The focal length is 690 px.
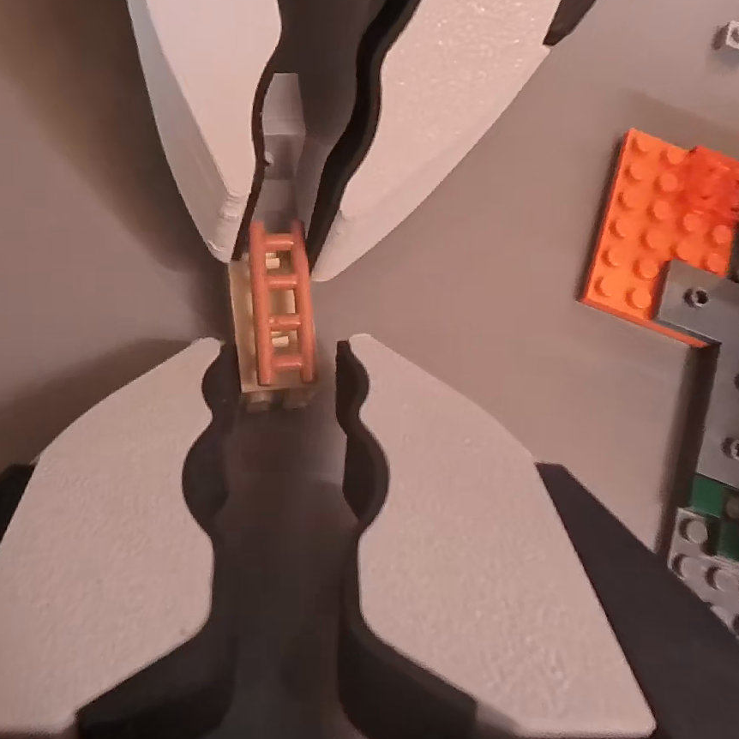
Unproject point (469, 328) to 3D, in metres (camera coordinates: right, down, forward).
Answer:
(0.022, -0.009, 0.165)

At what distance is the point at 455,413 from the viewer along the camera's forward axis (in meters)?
0.107

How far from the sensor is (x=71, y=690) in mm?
62

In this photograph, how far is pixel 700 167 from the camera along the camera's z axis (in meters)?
0.184

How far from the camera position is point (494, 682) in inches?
2.66

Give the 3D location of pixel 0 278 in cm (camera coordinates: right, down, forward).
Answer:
(-8.0, -2.0, 14.1)

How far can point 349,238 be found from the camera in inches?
5.03

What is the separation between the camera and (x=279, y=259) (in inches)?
5.39

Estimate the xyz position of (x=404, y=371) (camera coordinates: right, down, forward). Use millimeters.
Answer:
(5, 1, 116)

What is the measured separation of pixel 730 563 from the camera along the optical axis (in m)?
0.163

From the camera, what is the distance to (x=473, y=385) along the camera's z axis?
0.162m

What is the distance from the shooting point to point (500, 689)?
0.067m
